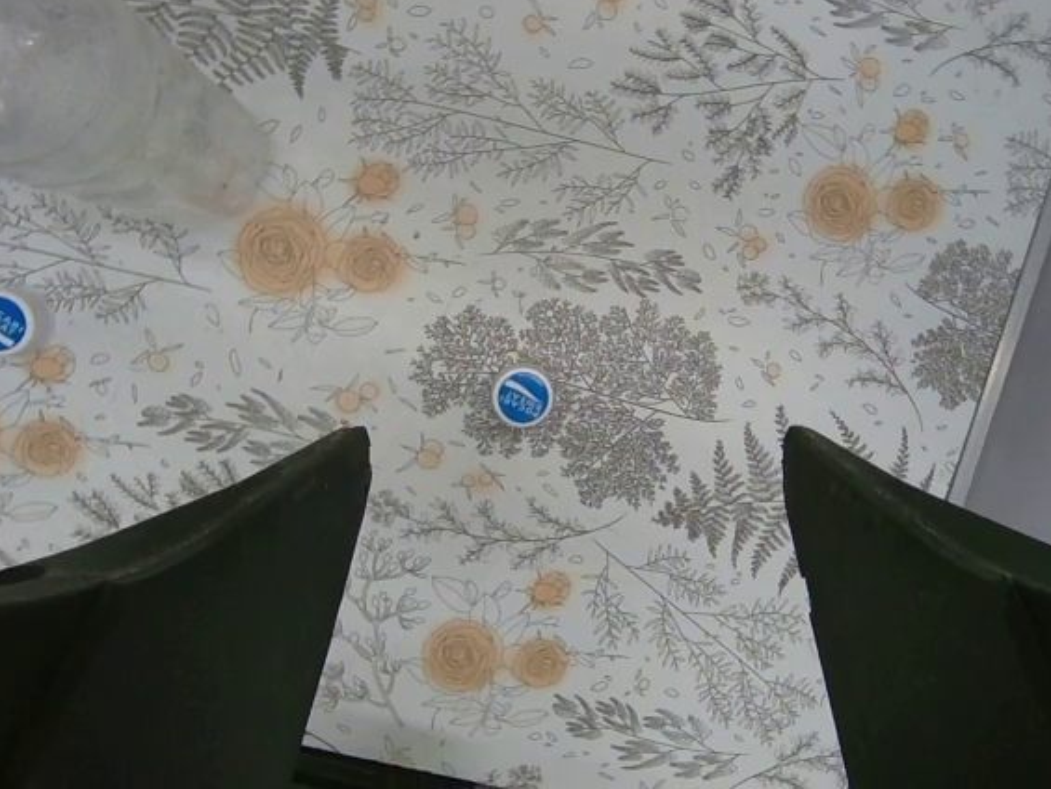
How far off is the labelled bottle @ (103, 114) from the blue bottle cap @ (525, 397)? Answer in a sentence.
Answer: The vector from the blue bottle cap @ (525, 397) to the labelled bottle @ (103, 114) has a length of 8.4 in.
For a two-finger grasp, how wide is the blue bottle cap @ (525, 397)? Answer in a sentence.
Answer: The blue bottle cap @ (525, 397) measures 1.2 in across.
